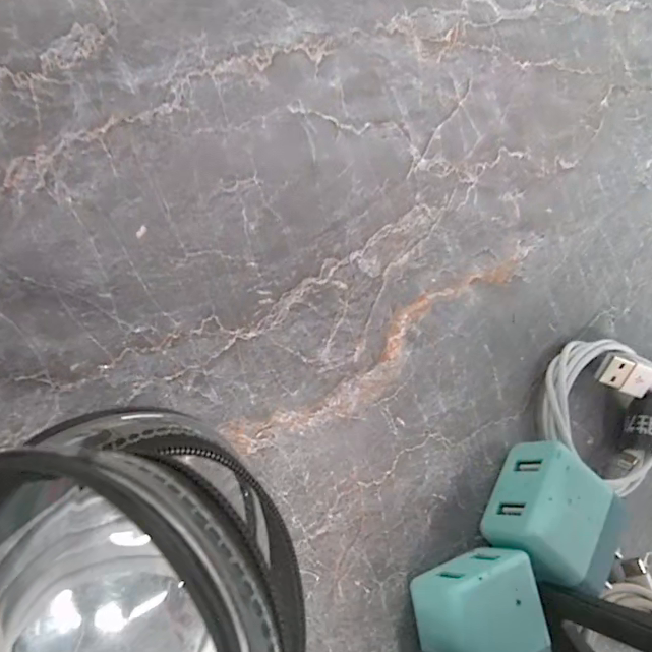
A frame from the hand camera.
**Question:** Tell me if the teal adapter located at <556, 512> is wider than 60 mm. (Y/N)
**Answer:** N

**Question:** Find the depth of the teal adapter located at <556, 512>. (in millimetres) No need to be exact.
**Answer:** approx. 247 mm

